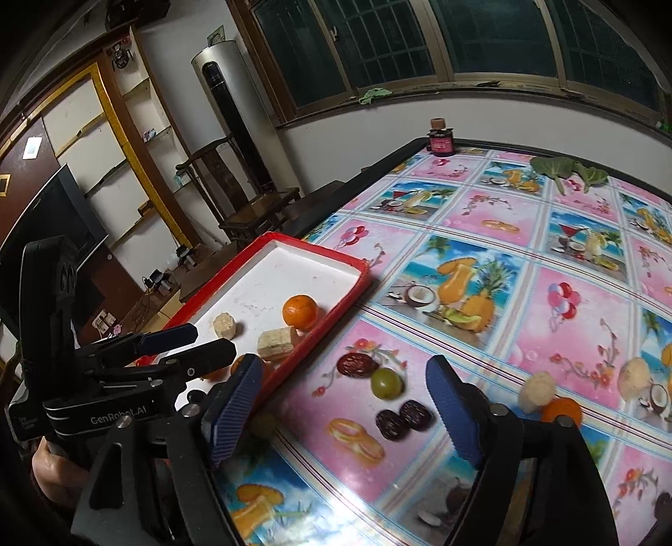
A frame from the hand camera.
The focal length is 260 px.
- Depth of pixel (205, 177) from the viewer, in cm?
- 143.0cm
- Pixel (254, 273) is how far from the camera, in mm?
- 375mm
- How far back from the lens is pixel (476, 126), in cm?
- 97.4cm
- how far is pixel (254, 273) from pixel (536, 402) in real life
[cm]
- 37.7cm
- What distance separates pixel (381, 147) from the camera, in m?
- 1.427m
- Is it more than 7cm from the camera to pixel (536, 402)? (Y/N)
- Y
